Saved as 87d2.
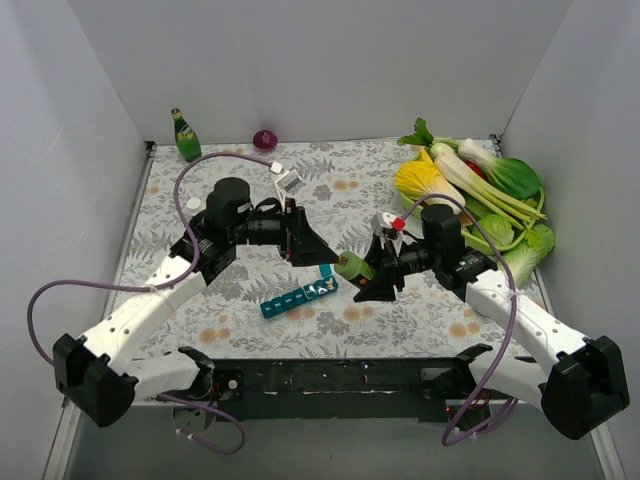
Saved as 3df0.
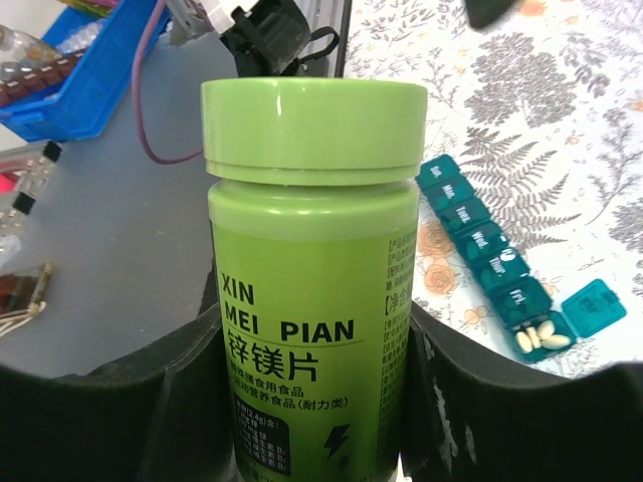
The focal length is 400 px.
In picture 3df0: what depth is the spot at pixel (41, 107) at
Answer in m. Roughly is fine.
Approx. 0.62 meters
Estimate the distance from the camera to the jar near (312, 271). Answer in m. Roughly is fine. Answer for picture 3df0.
Approx. 0.08 meters
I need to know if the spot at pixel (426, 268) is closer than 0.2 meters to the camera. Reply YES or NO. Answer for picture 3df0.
NO
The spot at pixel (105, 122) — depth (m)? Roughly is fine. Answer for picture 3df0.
Approx. 0.68 meters
